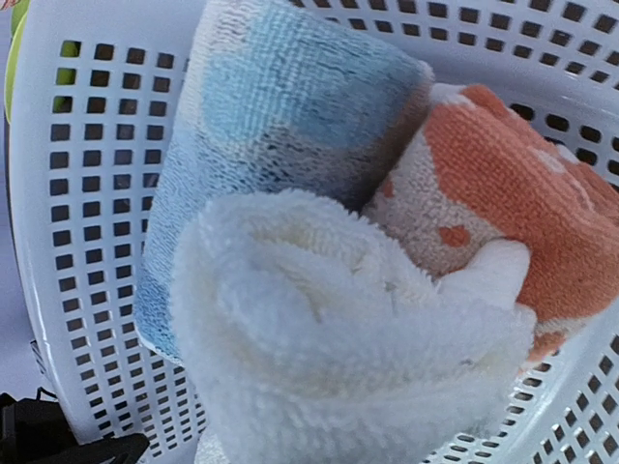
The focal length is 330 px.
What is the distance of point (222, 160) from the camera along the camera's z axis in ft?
0.277

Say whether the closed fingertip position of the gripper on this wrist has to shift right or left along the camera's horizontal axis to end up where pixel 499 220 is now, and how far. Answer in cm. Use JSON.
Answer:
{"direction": "right", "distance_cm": 4.6}

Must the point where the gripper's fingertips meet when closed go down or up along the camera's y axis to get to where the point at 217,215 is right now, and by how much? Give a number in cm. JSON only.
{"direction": "up", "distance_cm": 5.8}

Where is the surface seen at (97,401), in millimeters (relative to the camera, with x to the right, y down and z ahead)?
(-119, 94, 135)

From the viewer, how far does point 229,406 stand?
5.2 cm

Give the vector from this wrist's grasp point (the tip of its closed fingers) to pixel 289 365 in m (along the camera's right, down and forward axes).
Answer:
(-0.006, -0.032, -0.040)

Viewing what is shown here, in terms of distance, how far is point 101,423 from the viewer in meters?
0.137

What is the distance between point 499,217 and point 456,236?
1.3 cm

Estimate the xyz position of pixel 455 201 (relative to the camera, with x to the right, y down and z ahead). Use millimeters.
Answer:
(37, -7, 81)

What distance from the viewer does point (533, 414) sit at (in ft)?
0.427

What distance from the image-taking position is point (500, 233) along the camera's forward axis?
0.076 meters

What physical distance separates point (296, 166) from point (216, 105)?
0.089 feet

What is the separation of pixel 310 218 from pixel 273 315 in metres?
0.023

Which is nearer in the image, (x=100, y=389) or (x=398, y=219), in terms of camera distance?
(x=398, y=219)

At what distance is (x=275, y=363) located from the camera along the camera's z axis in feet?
0.172

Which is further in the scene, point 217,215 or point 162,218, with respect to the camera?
point 162,218

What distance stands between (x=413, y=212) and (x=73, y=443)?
22.1 cm

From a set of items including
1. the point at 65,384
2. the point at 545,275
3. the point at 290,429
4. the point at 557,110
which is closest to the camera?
the point at 290,429

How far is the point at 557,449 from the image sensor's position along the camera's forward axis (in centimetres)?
12.5

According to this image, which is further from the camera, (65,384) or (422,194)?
(65,384)

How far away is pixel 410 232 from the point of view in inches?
3.39

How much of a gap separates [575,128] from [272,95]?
0.113 m

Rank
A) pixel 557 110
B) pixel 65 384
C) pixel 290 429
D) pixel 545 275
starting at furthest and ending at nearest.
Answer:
pixel 65 384, pixel 557 110, pixel 545 275, pixel 290 429

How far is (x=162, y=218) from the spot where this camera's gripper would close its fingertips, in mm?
79

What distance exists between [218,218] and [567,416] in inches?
7.77

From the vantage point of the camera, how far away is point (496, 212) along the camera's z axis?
0.076 m

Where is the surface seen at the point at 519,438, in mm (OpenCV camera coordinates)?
(117, 119, 135)
